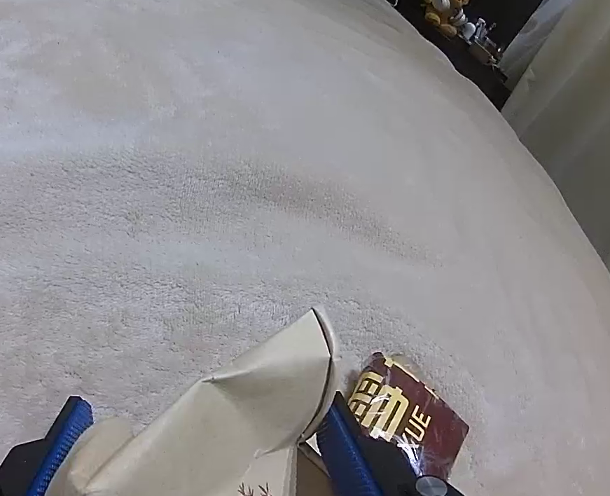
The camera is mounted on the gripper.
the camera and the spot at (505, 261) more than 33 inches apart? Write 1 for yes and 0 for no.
0
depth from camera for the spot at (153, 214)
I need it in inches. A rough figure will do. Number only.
7
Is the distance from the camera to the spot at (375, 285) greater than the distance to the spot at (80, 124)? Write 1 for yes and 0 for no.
1
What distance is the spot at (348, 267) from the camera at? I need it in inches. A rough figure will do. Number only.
9
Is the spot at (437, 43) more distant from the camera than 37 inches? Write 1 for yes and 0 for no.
1
